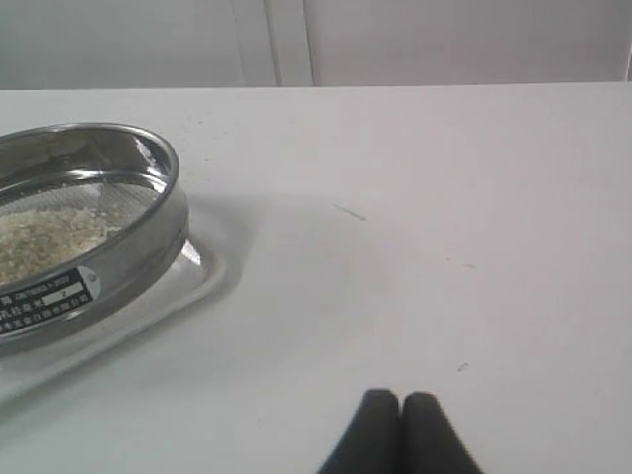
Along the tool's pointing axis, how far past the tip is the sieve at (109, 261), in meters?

0.26 m

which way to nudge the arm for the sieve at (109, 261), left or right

left

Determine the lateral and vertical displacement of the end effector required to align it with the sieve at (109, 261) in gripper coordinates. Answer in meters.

left: 0.17 m, then down: 0.06 m

